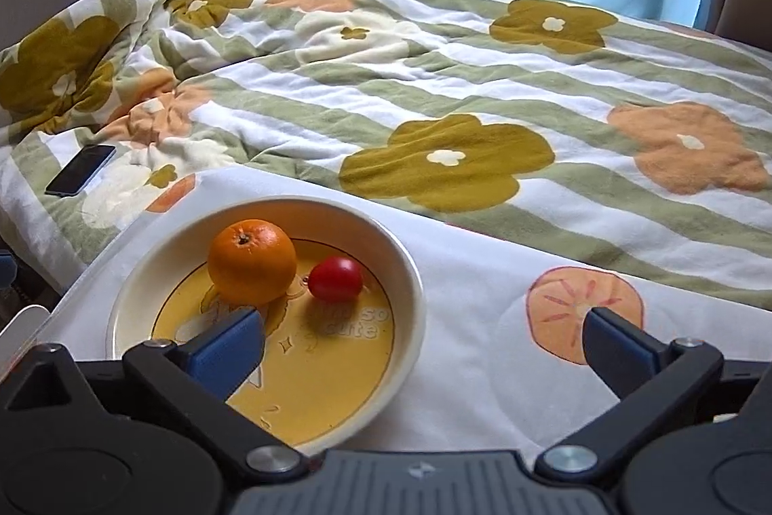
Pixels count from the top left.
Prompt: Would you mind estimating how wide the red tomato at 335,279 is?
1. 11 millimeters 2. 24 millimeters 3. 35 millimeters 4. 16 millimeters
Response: 3.

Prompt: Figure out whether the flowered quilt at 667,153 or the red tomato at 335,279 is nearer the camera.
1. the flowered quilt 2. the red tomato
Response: 2.

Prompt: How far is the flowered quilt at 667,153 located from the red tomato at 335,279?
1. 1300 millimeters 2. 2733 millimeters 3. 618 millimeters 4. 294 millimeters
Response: 3.

